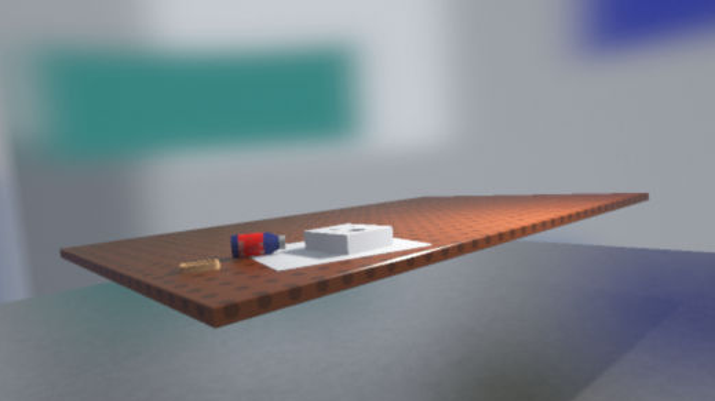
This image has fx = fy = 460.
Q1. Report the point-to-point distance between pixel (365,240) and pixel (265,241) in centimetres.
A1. ~21 cm

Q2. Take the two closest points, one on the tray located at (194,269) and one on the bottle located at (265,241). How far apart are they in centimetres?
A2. ~6 cm

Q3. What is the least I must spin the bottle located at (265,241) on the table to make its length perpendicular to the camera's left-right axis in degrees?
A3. ~81°

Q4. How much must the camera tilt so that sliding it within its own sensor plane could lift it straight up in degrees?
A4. ~3°

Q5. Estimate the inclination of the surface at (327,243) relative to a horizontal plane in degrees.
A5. ~90°

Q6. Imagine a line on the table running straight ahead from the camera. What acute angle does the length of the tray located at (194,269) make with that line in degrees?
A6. ~67°

